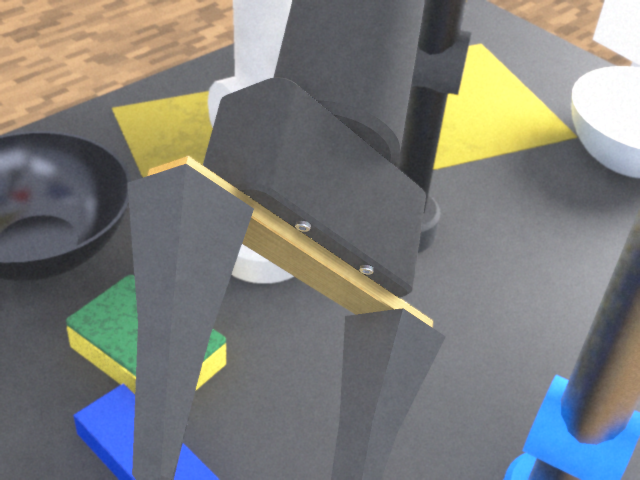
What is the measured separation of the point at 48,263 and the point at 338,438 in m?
0.467

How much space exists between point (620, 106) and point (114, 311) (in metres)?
0.620

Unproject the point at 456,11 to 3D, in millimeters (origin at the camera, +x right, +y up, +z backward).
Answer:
(104, 174, -675)

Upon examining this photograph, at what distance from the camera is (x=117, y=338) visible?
69.4 centimetres

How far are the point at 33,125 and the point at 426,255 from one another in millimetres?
440

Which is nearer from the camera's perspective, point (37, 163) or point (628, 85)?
point (37, 163)

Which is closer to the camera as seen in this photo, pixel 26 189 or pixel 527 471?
pixel 527 471

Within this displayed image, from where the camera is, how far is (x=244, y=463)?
2.154ft

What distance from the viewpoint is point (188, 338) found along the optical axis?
9.82 inches

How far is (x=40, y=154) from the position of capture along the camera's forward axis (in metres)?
0.839

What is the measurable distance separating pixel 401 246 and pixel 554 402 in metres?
0.284

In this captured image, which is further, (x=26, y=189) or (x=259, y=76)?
(x=26, y=189)

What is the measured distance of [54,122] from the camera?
0.949m

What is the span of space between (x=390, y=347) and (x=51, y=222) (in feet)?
1.919

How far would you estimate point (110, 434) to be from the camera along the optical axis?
63.8 cm

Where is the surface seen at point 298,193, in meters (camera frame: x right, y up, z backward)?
(-0.007, 0.015, -0.280)

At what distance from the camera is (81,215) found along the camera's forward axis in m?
0.833

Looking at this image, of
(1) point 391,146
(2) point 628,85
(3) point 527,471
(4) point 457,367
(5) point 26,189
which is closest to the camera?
(1) point 391,146

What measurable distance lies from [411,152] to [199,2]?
249.4cm

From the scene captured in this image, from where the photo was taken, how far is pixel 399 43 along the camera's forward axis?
32.3 cm

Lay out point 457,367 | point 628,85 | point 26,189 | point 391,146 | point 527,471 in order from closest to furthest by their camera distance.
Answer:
point 391,146 < point 527,471 < point 457,367 < point 26,189 < point 628,85

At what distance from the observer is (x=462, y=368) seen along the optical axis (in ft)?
2.422

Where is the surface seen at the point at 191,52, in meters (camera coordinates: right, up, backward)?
(-0.412, 0.602, -2.848)
